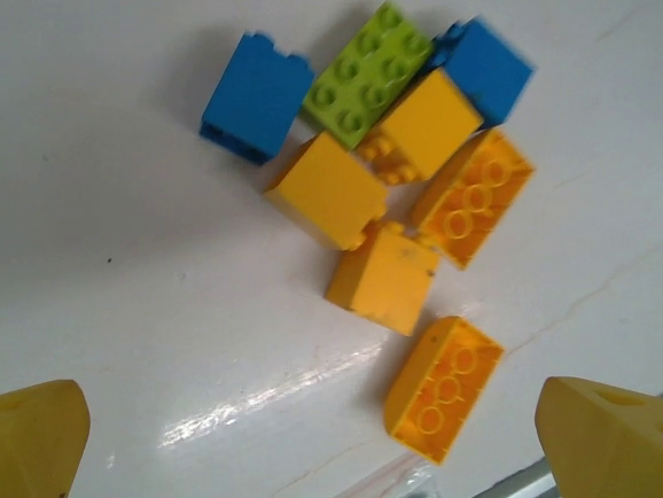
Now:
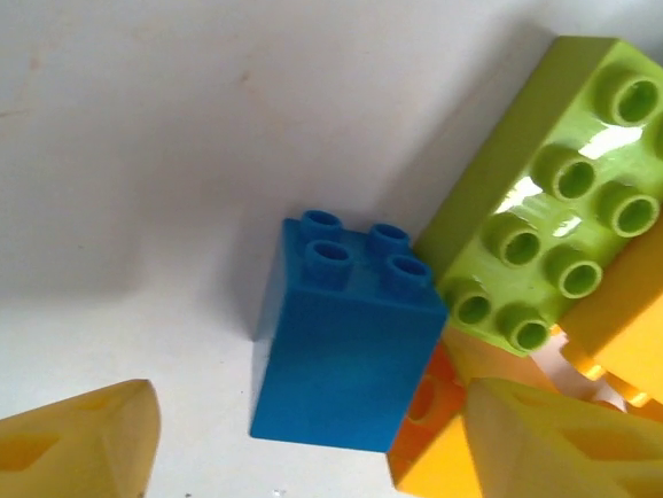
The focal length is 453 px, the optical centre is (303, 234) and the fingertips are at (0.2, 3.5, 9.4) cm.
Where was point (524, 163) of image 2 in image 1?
[352, 38]
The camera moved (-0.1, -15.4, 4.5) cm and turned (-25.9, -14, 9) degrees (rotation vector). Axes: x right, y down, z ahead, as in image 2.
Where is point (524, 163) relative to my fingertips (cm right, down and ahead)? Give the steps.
Same point in image 1: (352, 38)
Lens distortion: small
Corrected for the turn = (352, 38) rotated by (25.9, 14, -9) degrees = (449, -342)
Disparity in y = -342 - 163 = -505 px
Pixels from centre = -342 - 234 = -576 px
Depth = (focal length * move down - pixels from centre * move ahead) / disparity = (453 * (-15.4) - (-576) * 4.5) / (-505) = (-6976.2 - (-2592)) / (-505) = -4384.2 / (-505) = 8.7 cm
Right of the camera = (x - centre x) * depth / focal length = (524 - 303) * 8.7 / 453 = 4.2 cm
Down from the camera = (y - centre y) * depth / focal length = (163 - 234) * 8.7 / 453 = -1.4 cm
Offset = (right, down, depth) - fingertips = (4.2, -1.4, 8.7) - (0.2, 3.5, 9.4) = (4.0, -4.9, -0.7) cm
Between the fingers? no
